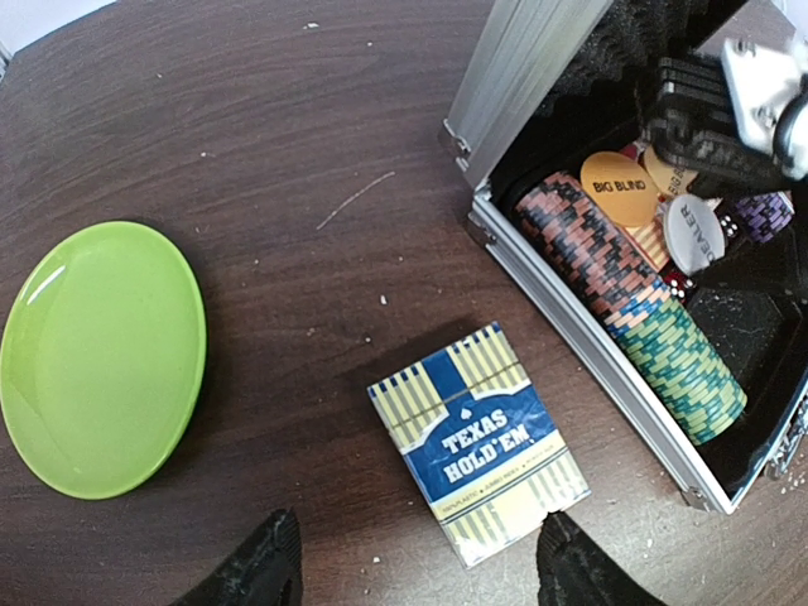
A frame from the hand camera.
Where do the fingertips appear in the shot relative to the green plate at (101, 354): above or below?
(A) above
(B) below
(B) below
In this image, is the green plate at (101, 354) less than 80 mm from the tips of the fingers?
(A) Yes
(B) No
(B) No
